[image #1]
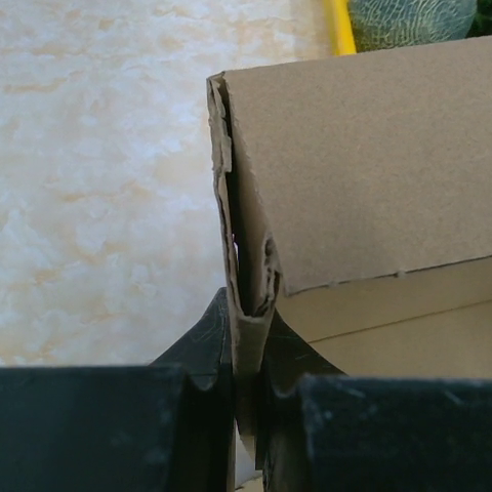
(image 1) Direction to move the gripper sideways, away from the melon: left.
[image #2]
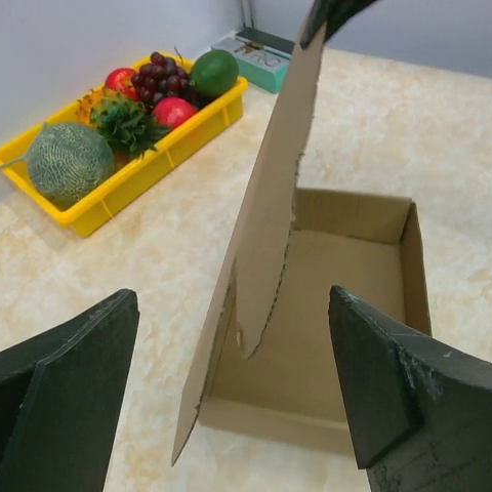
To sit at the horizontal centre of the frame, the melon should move right.
